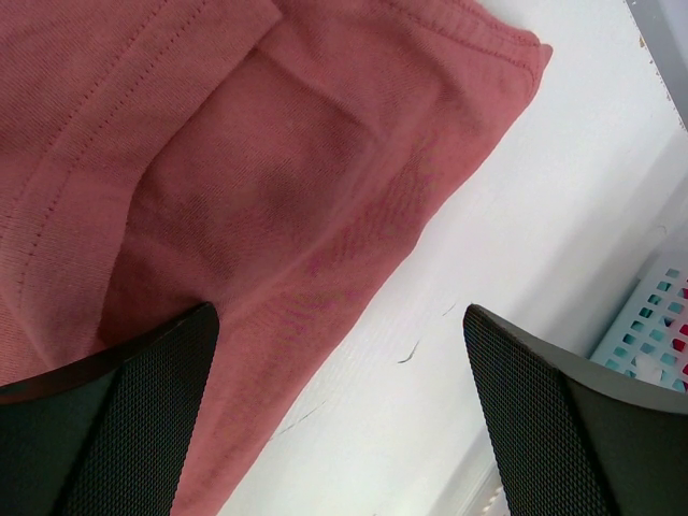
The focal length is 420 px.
<question>Give an estimate of the distance between the shirt at pixel (215, 160) and the spot at (195, 253). Report lengths in metres. Roughly is fine. Leave out the unit.</question>
<answer>0.03</answer>
<question>Find out if the shirt at pixel (215, 160) is farther than 0.2 m from the camera
Reply YES or NO.</question>
<answer>NO</answer>
<question>I want to know how far the spot at (181, 292) is from the camera. Report lengths in metres. Roughly is fine. Leave out the unit.</question>
<answer>0.14</answer>
<question>Which one is more distant from the lens: the spot at (469, 419) or the spot at (195, 253)?</question>
<answer>spot at (469, 419)</answer>
<question>Looking at this photo, what's the depth of the spot at (84, 22), in metres? Roughly is fine. Leave out the unit.</question>
<answer>0.11</answer>
<question>What is the depth value of the spot at (435, 46), in metres? Roughly is fine. Leave out the unit.</question>
<answer>0.15</answer>
